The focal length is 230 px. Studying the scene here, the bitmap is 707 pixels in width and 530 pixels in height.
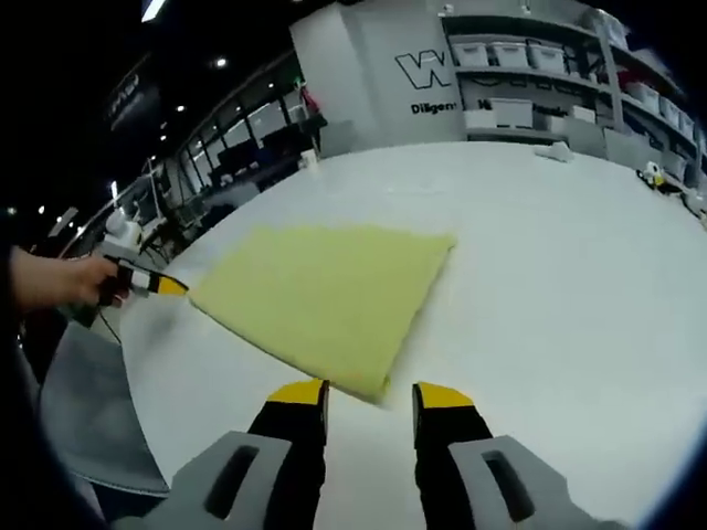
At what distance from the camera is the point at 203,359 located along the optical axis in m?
0.21

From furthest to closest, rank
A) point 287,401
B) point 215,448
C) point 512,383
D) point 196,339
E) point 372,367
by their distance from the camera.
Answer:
point 196,339
point 372,367
point 512,383
point 287,401
point 215,448

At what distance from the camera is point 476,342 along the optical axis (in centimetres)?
16.4

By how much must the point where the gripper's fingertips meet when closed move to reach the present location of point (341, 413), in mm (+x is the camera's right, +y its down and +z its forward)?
(-29, 43, 19)

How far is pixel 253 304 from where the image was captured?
271 mm

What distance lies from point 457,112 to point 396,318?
8.615 feet

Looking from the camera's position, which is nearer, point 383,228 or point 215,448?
point 215,448

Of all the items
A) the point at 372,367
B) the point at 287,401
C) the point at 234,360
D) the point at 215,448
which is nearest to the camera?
the point at 215,448

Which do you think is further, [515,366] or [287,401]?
[515,366]

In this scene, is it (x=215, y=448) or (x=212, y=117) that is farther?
(x=212, y=117)

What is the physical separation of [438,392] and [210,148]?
6407mm

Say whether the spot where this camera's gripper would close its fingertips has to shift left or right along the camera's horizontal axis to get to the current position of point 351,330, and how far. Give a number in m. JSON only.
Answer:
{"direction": "left", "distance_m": 0.024}

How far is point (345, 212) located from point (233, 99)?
5.10m

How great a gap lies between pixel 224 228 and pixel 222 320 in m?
0.49

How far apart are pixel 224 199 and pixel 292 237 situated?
2619 mm

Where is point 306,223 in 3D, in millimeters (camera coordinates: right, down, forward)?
(-116, -102, 435)

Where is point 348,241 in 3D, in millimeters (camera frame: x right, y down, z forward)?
(-25, -50, 327)

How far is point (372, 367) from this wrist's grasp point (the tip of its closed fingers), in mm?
43

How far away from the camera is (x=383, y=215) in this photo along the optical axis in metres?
0.38

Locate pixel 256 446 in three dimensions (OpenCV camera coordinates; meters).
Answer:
(-0.033, 0.052, 0.051)

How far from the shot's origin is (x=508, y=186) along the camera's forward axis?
37.4 cm

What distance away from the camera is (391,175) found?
0.56 meters

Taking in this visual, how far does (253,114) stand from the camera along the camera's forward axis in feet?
10.75

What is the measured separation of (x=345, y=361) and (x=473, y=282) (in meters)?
0.14

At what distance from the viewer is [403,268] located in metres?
0.25

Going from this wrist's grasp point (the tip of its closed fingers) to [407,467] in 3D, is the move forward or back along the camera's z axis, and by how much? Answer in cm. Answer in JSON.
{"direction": "back", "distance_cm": 2.1}

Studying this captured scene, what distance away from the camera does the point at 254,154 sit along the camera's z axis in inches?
100.34
